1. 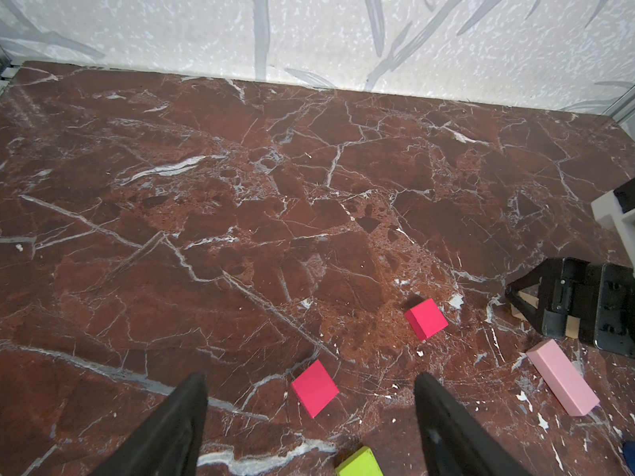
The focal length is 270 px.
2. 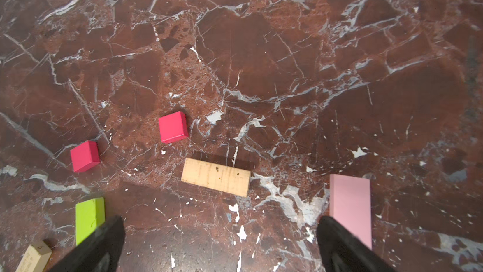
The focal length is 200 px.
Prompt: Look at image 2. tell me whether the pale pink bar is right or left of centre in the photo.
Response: right

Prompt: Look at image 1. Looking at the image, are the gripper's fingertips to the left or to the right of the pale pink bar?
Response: left

